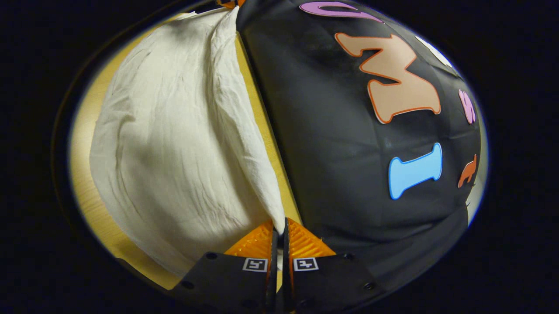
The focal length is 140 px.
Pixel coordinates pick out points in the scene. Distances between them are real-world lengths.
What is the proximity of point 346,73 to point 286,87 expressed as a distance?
0.660 ft

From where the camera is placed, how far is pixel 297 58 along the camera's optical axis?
33.3 centimetres

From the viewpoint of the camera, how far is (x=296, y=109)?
0.413m

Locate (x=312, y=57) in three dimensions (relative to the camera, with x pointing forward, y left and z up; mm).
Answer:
(318, -99, 365)

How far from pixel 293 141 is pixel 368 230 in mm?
534

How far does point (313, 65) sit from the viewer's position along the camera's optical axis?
1.081ft

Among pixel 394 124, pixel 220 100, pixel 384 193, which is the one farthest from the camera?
pixel 384 193

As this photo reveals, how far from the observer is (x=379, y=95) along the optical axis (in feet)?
0.951

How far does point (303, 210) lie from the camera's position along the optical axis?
539 millimetres

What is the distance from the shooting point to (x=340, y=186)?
43.0 cm

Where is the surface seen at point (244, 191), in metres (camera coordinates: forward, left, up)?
(0.148, 0.039, -0.039)

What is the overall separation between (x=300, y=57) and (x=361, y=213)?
0.649 metres

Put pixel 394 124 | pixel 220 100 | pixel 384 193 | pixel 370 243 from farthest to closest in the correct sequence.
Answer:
pixel 370 243, pixel 384 193, pixel 394 124, pixel 220 100

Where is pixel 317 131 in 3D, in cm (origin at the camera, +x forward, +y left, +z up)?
(40.8, -11.4, 10.0)

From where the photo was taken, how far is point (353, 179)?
1.328 feet

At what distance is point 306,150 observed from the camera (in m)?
0.446

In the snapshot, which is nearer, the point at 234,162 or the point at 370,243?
the point at 234,162

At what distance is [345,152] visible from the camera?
394 millimetres

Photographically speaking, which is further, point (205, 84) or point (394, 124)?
point (394, 124)

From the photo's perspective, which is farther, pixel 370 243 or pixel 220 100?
pixel 370 243

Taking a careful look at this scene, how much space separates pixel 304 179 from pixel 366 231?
406 mm

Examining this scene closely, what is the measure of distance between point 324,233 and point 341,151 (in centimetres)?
42.3

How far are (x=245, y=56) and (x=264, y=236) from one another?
26.67 inches
